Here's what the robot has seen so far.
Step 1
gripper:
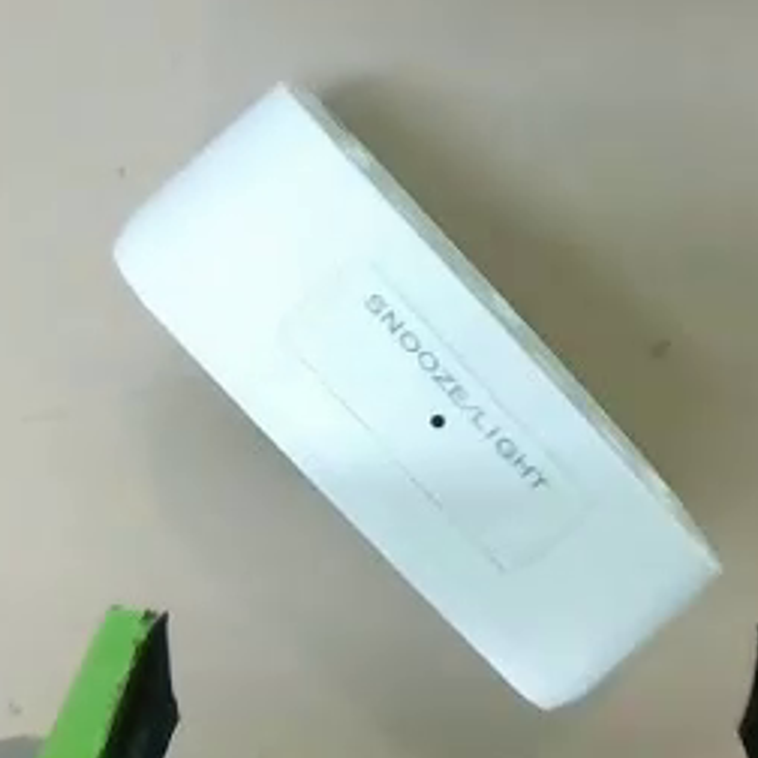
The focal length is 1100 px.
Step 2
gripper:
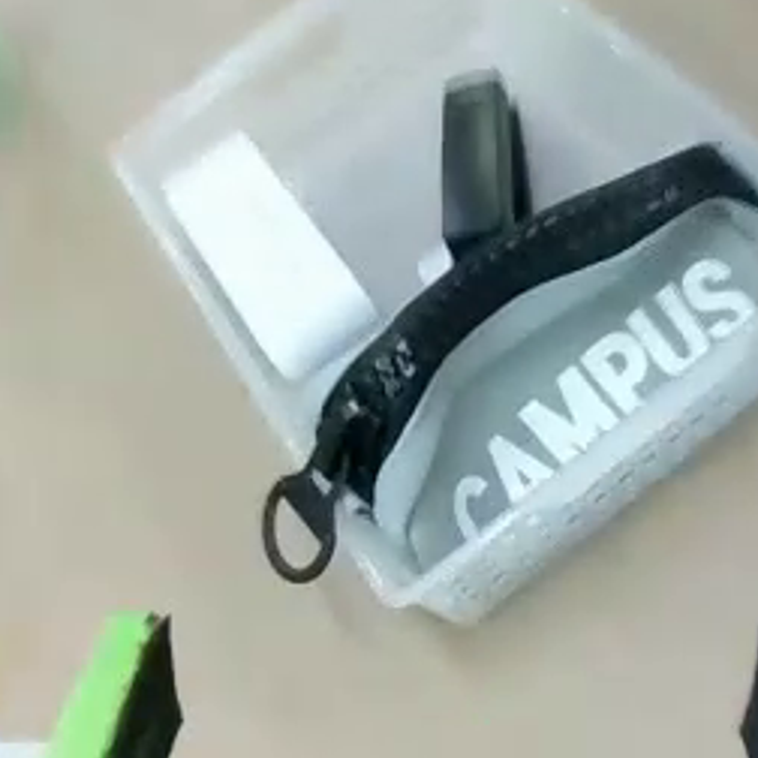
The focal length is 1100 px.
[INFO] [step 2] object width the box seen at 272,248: 0.047m
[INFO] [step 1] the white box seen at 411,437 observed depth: 0.194m
